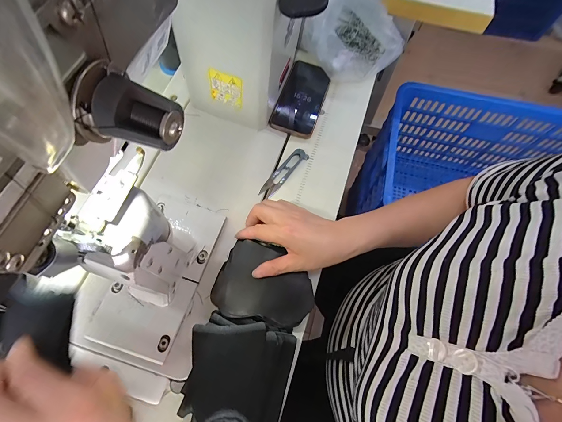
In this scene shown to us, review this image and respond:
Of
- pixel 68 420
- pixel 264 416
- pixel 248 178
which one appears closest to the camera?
pixel 68 420

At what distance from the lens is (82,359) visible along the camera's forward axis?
324 mm

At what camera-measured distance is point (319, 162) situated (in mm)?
460

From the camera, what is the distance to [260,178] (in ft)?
1.451

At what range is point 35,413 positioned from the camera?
0.180 m

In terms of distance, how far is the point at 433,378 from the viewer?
0.198 m

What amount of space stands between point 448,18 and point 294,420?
2.672 ft

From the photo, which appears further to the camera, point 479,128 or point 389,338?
point 479,128

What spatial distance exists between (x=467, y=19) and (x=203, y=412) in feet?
2.766

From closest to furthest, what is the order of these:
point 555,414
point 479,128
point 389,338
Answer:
point 555,414 < point 389,338 < point 479,128

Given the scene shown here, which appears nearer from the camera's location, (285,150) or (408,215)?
(408,215)

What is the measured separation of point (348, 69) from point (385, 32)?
11.4 centimetres

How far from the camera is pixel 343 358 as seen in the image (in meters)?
0.385

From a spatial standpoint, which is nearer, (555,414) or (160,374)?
(555,414)

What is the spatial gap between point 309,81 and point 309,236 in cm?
34.1

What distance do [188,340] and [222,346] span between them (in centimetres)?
5.0

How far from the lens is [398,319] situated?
242 mm

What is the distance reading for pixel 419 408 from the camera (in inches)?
7.61

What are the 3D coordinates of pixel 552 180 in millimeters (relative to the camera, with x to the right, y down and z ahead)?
(213, -24, 215)

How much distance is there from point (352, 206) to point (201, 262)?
76.8 cm

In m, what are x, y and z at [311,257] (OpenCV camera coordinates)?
(0.038, 0.056, 0.334)

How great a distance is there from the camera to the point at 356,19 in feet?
1.644

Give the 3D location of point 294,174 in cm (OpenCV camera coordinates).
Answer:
(2.2, -5.8, 43.7)
